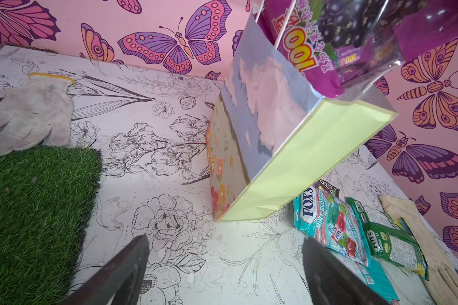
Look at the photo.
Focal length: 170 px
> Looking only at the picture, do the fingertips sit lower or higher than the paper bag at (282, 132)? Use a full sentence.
The fingertips are lower in the picture.
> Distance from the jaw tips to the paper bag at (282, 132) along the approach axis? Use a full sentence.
The gripper's remaining advance to be level with the paper bag is 3.4 inches.
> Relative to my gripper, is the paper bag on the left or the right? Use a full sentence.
In the photo, the paper bag is found to the right of the gripper.
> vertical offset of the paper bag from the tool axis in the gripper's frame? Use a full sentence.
To bring the jaws onto the paper bag vertically in the wrist view, the gripper should travel 1.1 inches up.
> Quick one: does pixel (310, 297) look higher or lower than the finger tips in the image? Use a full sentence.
Pixel (310, 297) is lower in the image.
